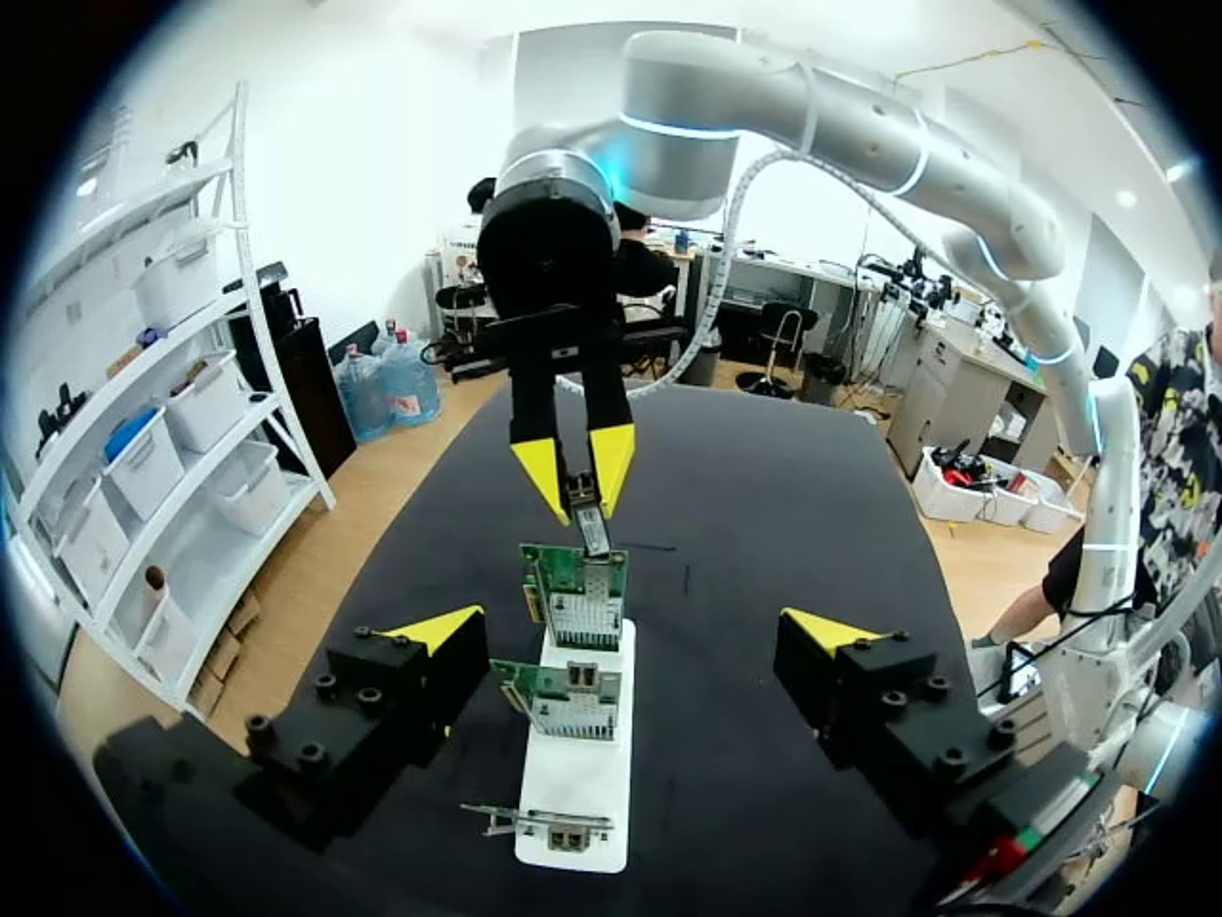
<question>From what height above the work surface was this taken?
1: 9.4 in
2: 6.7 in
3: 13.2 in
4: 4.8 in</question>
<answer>3</answer>
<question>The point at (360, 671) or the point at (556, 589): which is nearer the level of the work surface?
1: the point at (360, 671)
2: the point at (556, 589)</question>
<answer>2</answer>
